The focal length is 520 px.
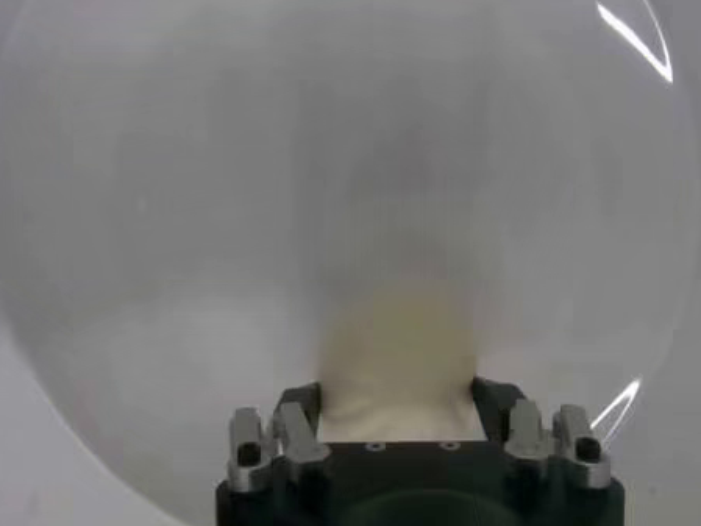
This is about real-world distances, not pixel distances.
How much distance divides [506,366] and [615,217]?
95mm

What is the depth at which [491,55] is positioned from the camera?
0.789ft

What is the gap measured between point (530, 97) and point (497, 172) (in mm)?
39

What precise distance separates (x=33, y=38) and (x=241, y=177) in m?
0.087

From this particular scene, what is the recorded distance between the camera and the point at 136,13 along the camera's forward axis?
0.666 ft

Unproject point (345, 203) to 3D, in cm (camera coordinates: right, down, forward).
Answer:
(-0.2, -2.7, 23.7)

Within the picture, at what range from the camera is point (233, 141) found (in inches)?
8.78

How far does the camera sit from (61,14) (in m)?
0.195

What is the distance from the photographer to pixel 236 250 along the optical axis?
228mm

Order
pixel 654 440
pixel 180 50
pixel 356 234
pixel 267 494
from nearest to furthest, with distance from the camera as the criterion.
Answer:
pixel 267 494, pixel 180 50, pixel 356 234, pixel 654 440

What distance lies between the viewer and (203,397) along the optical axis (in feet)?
0.755

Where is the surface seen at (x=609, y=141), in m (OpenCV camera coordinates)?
(0.130, -0.061, 0.252)

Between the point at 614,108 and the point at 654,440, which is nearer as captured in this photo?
the point at 614,108

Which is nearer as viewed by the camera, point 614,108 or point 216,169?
point 216,169

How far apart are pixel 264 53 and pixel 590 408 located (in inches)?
9.42

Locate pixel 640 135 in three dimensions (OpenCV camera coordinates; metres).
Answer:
(0.146, -0.065, 0.252)

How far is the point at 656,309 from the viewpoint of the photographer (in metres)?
0.267

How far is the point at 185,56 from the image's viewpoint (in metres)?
0.213

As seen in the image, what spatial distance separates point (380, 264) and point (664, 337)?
0.543ft

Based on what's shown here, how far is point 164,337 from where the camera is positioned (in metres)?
0.224

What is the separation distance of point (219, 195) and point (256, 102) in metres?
0.043

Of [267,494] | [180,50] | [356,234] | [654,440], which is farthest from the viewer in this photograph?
[654,440]

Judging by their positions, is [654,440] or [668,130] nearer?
[668,130]
